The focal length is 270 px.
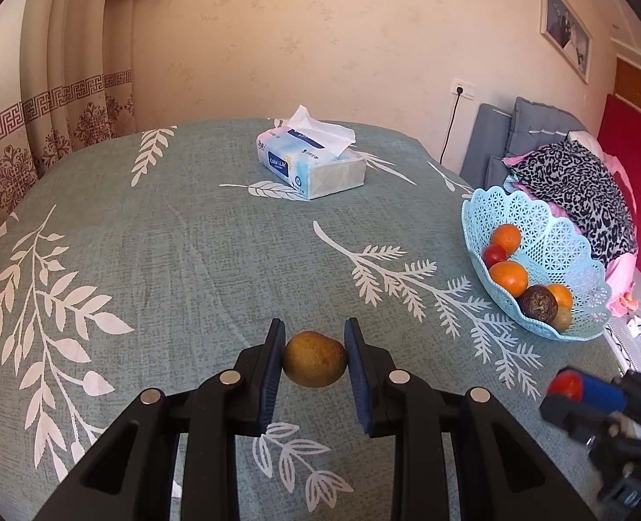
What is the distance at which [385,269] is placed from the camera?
23.6cm

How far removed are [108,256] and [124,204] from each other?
90mm

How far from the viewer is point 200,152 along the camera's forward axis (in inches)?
13.76

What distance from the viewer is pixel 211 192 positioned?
28.5cm

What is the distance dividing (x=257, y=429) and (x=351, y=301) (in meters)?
0.15

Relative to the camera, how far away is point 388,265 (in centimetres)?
24.1

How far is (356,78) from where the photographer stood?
0.94m

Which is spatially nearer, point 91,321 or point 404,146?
point 91,321

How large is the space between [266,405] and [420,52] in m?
1.38

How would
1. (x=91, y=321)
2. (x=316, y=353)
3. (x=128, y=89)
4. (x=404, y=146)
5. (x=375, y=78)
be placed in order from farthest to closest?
(x=375, y=78) > (x=128, y=89) > (x=404, y=146) > (x=91, y=321) > (x=316, y=353)

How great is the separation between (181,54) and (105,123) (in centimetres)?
44.6

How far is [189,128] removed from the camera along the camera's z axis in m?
0.38

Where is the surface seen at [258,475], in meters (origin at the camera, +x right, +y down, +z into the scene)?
(-0.033, 0.117, 0.108)

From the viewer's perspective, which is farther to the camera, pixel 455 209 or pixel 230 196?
pixel 455 209

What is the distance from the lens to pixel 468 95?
109.6 cm

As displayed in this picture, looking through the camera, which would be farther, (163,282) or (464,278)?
(464,278)

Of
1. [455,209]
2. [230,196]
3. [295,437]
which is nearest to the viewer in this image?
[295,437]

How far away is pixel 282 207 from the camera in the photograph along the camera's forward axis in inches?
10.99

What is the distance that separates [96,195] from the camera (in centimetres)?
25.8

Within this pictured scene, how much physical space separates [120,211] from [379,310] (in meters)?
0.29

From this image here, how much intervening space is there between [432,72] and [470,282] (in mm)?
1245

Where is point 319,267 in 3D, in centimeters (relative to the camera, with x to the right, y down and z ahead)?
(-0.1, 0.6, 22.8)

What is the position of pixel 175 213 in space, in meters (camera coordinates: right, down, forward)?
(-0.152, -0.049, 0.251)
